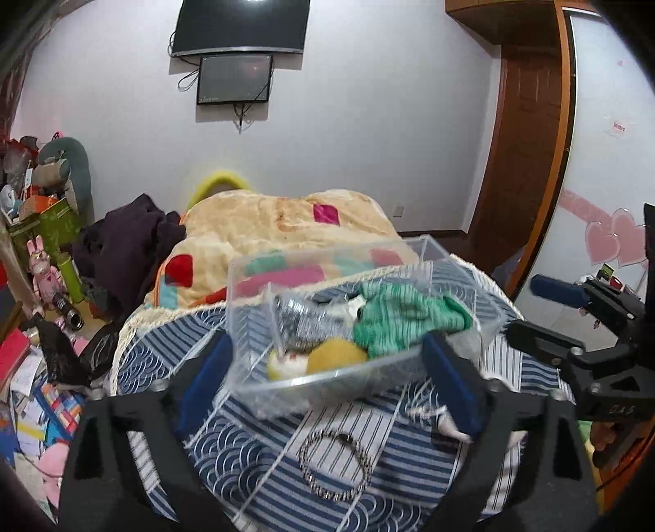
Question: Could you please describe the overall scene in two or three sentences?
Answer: A bed with a blue and white patterned cover stands in a cluttered bedroom, with black and blue gripper parts visible at the edges of the view. A clear plastic bin on the bed holds a green striped cloth, a shiny silver item and some yellow items, and a beaded loop lies in front of it. Behind are a colourful blanket, a dark screen on a pale wall and a brown door, with a pile of assorted belongings on the left.

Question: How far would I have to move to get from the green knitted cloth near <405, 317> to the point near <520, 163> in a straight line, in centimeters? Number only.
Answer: 216.8

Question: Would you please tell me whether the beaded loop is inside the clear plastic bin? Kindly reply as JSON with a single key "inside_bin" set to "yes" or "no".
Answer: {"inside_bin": "no"}

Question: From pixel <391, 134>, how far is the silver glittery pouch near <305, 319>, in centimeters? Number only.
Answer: 166.9

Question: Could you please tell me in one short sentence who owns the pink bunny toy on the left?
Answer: I'm sorry, but I can't tell who owns it from the photo.

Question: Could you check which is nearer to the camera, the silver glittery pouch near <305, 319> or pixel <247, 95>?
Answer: silver glittery pouch near <305, 319>

